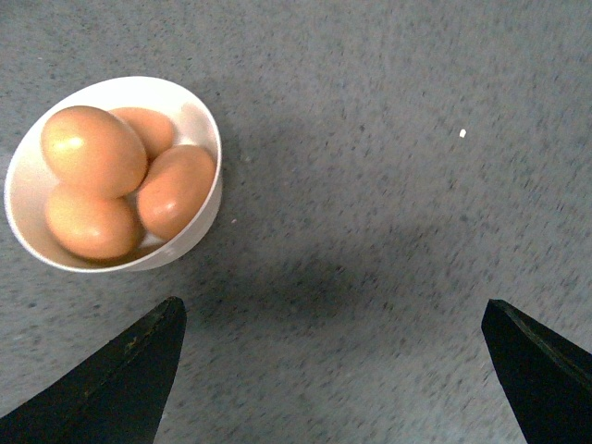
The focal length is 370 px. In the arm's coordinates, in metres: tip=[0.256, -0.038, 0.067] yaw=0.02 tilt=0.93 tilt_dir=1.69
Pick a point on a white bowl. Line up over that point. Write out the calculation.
White bowl: pixel (31, 180)
Spot straight below the gripper: (335, 347)
Offset right in the image ≈ -0.167 m
Offset up in the image ≈ 0.084 m
Image right, in the arm's axes = (cos(yaw), sin(yaw)) = (cos(0.02), sin(0.02)) = (1.000, 0.020)
Image up, in the arm's axes = (-sin(yaw), cos(yaw)) = (-0.020, 1.000)
Move = offset right × image right + offset up × image up = -0.167 × (1.000, 0.020) + 0.084 × (-0.020, 1.000) = (-0.169, 0.081) m
New position = tip + move = (0.256, -0.038) + (-0.169, 0.081) = (0.087, 0.043) m
Length of the move = √((-0.169)² + 0.081²) = 0.187 m
Lined up already (within 0.02 m)? 0.187 ≥ 0.02, so no
